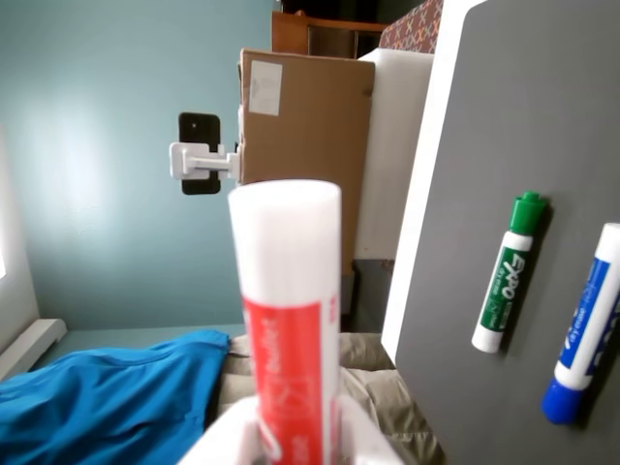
Out of the blue marker at (x=597, y=314) and the green marker at (x=502, y=291), which one is the farther away?
A: the blue marker
B: the green marker
-> B
how big is the green marker at (x=502, y=291) lengthwise
A: 5.9 cm
B: 11.8 cm
-> B
need distance the green marker at (x=502, y=291) to the blue marker at (x=597, y=314)
A: 3.8 cm
B: 6.6 cm
-> B
